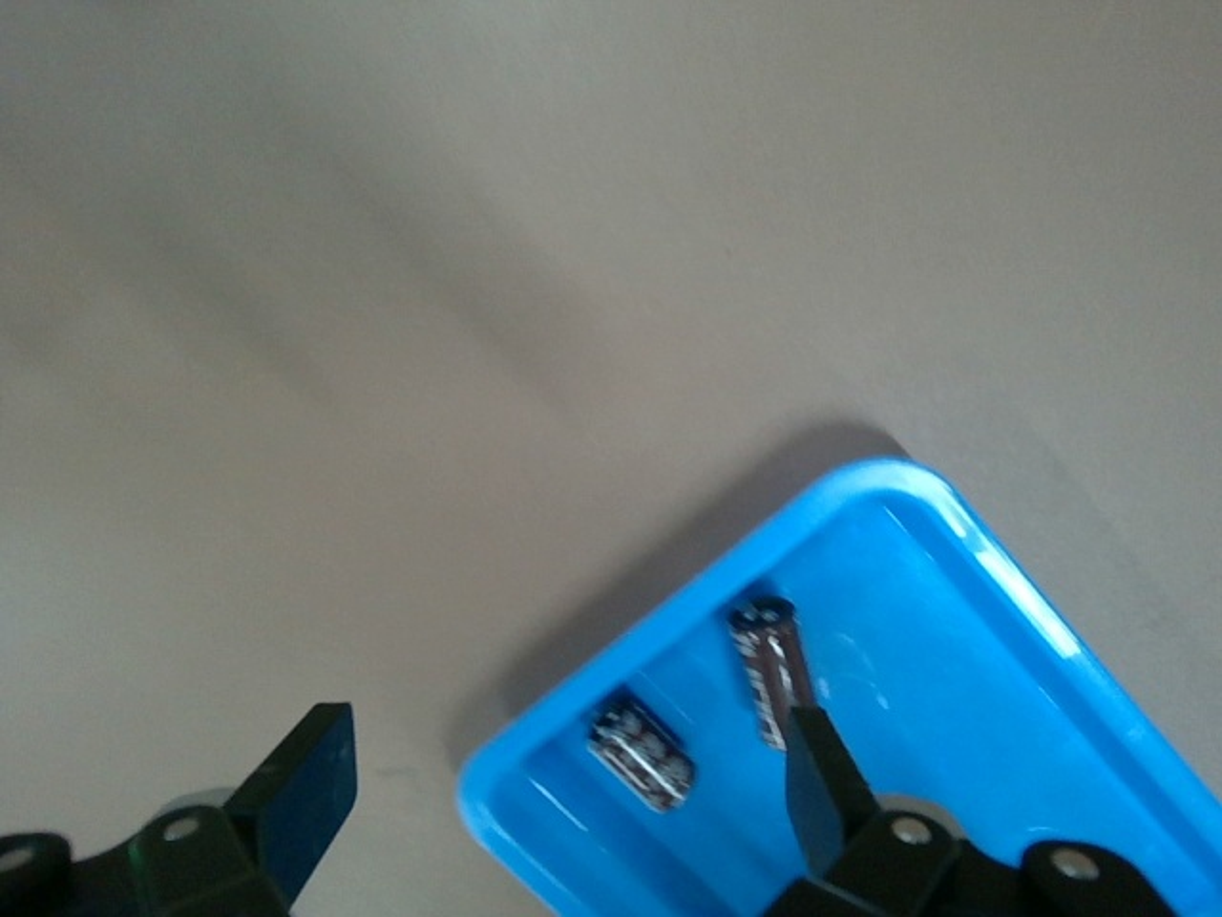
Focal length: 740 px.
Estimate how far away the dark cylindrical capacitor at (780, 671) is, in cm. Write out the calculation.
Physical size ≈ 2.5 cm
Edges: (749, 680), (806, 664)
Size in the image = √((806 - 749)² + (680 - 664)²) = 59 px
Depth = focal length × physical size / size in the image = 740 × 2.5 / 59 = 31.4 cm
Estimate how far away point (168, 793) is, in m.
0.385
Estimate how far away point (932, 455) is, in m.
0.313
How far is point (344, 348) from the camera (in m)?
0.316
